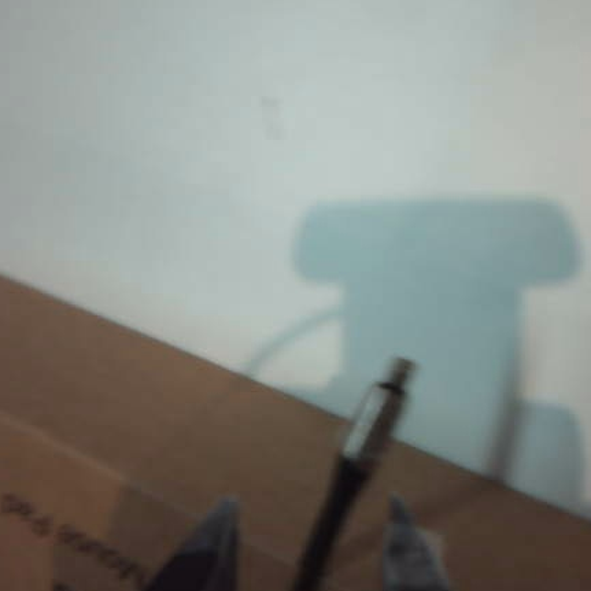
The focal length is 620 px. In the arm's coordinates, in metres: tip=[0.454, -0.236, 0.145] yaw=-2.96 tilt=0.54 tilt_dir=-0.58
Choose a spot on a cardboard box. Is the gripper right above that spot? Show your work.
Cardboard box: at (81, 439)
Where the gripper would land: (479, 355)
Gap right in the image ≈ -0.091 m
Gap up in the image ≈ -0.018 m
Image right, in the arm's axes = (cos(yaw), sin(yaw)) = (cos(-2.96), sin(-2.96)) = (-0.984, -0.181)
Image up, in the arm's axes = (-sin(yaw), cos(yaw)) = (0.181, -0.984)
Move = gap right · image right + gap up · image up = -0.091 · (-0.984, -0.181) + (-0.018) · (0.181, -0.984) = (0.086, 0.034) m
New position = tip + move = (0.454, -0.236) + (0.086, 0.034) = (0.540, -0.202) m
Distance to move = √(0.086² + 0.034²) = 0.092 m
Lined up (within 0.02 m)? 0.092 ≥ 0.02, so no
